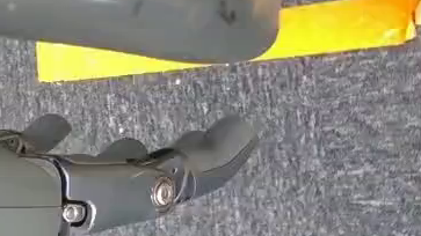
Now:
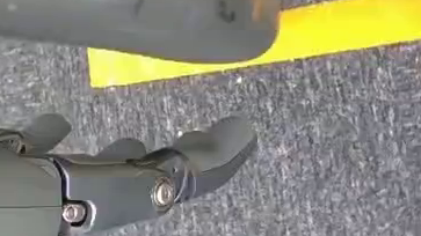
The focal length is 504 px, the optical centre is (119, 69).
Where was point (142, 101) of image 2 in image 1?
[86, 97]
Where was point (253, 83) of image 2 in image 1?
[191, 85]
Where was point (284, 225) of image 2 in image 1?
[214, 218]
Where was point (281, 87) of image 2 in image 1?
[216, 89]
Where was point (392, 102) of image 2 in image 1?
[314, 107]
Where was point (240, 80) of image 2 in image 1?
[179, 81]
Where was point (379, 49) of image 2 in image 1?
[305, 58]
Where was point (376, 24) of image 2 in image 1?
[303, 35]
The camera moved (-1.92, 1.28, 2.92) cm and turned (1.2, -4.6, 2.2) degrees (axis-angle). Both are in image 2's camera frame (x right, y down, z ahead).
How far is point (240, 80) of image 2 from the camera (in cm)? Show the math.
Same point in image 1: (179, 81)
Lens distortion: small
Corrected for the turn = (179, 81) rotated by (-1.2, 4.6, -2.2) degrees = (221, 89)
Parallax in x = 221 - 240 = -19 px
Pixels from centre = 221 - 119 = 102 px
Depth = (focal length * move right - pixels from centre * move ahead) / parallax = (504 * (-1.92) - 102 * 2.92) / (-19) = (-967.68 - 297.84) / (-19) = -1265.52 / (-19) = 66.6 cm
